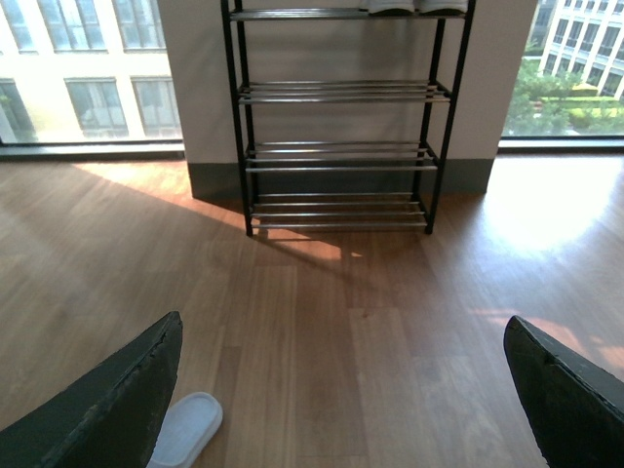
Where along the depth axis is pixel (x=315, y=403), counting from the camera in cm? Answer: 63.6 cm.
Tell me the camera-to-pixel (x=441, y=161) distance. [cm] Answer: 101.8 cm.
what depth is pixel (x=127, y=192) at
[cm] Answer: 126.1 cm.
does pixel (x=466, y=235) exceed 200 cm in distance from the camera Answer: No.
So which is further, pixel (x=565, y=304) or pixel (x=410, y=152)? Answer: Pixel (x=410, y=152).
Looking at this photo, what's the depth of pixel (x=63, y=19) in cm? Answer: 128.7 cm.
